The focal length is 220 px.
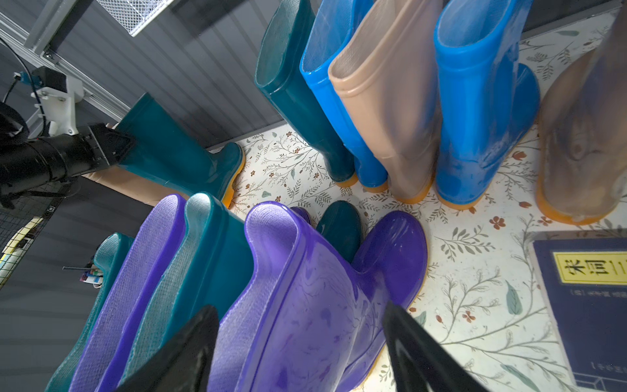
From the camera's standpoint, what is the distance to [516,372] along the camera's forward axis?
237 millimetres

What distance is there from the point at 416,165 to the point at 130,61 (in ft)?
2.454

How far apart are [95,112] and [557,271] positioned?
1.087m

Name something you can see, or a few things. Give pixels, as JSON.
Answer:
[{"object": "dark blue book", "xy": [593, 322]}]

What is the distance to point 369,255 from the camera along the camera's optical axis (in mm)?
319

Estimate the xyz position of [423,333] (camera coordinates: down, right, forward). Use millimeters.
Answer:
(45, 40, 74)

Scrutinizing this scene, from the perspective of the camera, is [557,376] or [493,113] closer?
[493,113]

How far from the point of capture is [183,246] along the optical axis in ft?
0.554

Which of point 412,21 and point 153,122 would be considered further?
point 153,122

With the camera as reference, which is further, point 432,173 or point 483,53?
point 432,173

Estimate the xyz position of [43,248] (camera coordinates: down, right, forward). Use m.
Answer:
(0.135, -0.665, 0.561)

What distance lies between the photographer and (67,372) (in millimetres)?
186

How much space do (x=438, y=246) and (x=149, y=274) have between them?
0.356 m

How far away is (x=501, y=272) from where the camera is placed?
27.7 centimetres

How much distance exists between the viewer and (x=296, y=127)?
296 mm

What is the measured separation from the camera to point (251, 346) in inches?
4.57

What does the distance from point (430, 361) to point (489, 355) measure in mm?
287

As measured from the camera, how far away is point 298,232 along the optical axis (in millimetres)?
127
